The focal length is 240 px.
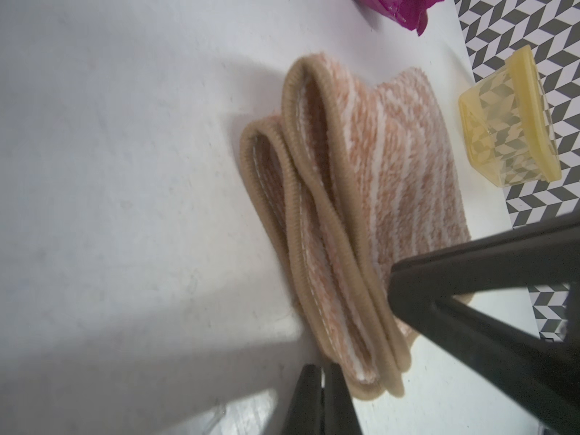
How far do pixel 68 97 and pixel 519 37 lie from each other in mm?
651

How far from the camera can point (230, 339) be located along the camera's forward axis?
0.262ft

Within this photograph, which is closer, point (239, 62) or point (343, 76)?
point (343, 76)

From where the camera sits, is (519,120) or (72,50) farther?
(519,120)

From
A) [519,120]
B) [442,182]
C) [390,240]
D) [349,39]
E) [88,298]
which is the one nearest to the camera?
[88,298]

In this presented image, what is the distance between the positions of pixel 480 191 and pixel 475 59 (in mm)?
321

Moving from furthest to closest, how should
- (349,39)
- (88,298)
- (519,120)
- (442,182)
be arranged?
1. (519,120)
2. (349,39)
3. (442,182)
4. (88,298)

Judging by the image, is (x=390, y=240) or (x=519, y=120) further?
(x=519, y=120)

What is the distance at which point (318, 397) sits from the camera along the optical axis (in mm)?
72

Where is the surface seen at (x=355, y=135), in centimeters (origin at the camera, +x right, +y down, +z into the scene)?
(2.3, -2.7, 8.5)

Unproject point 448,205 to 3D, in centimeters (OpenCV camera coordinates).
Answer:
(8.9, -0.6, 13.5)

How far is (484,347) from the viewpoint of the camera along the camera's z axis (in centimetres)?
6.9

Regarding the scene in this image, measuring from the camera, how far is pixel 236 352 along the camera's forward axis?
0.080m

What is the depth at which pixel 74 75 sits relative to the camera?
0.069m

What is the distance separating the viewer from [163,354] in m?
0.067

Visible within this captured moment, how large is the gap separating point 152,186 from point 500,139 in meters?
0.356

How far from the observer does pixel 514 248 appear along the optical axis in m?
0.063

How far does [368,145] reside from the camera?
90 mm

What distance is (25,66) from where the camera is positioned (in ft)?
0.207

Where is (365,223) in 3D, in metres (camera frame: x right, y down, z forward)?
(0.030, 0.002, 0.095)

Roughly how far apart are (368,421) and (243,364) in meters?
0.076

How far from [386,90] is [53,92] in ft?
0.374

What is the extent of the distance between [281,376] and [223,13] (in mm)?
140
